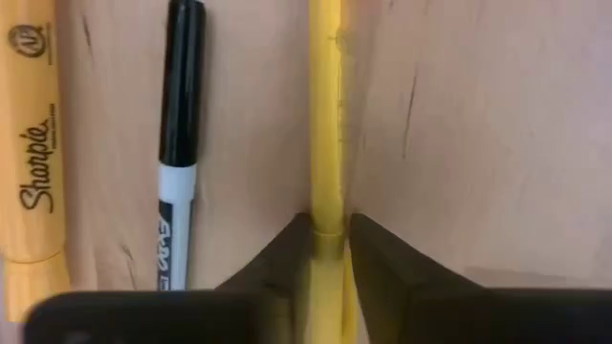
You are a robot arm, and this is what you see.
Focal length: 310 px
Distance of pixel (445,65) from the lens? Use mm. Estimated at 90 millimeters.
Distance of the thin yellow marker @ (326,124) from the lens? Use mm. Estimated at 91 millimeters.
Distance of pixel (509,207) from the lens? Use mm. Estimated at 103 millimeters.
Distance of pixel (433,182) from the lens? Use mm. Estimated at 101 millimeters.
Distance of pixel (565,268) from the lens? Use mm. Estimated at 110 millimeters.
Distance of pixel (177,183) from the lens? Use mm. Estimated at 96 millimeters.
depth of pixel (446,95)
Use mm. The camera is 93 millimeters from pixel (446,95).
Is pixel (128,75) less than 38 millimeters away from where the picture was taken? no
